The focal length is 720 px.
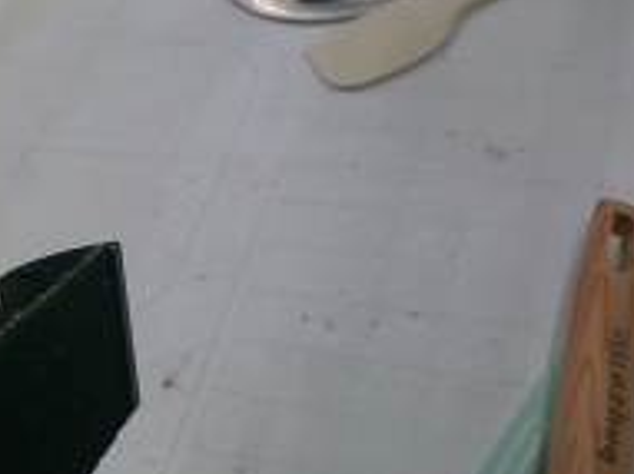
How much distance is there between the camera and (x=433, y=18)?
317mm

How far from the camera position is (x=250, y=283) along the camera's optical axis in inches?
10.69

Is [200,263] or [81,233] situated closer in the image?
[200,263]

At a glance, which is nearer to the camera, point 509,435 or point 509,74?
point 509,435

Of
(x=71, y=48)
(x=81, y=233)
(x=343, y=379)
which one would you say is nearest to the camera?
(x=343, y=379)

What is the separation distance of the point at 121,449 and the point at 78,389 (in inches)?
7.10

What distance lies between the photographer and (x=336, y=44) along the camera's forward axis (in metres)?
0.324

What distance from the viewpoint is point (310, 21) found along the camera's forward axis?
0.339m

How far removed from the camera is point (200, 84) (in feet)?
1.109

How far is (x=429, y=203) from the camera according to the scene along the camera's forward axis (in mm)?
267

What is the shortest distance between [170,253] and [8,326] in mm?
219

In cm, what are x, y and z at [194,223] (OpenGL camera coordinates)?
(-4.7, 0.5, -29.4)

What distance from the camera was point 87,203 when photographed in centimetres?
31.6

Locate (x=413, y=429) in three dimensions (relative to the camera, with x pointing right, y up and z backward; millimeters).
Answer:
(31, -60, -224)

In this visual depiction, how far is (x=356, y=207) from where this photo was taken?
276mm

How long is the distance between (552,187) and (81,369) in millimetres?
208

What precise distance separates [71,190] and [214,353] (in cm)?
11.1
